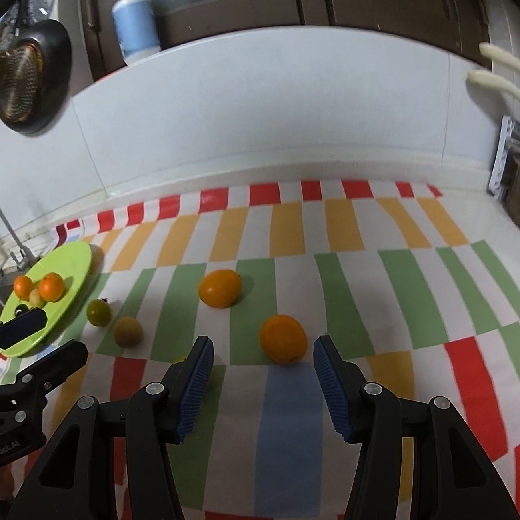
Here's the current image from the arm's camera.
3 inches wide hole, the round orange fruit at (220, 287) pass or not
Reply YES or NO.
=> YES
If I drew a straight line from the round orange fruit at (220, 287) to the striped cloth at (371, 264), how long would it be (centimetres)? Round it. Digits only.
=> 14
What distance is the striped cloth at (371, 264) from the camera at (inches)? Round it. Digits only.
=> 9
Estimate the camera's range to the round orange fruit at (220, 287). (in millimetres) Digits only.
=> 198
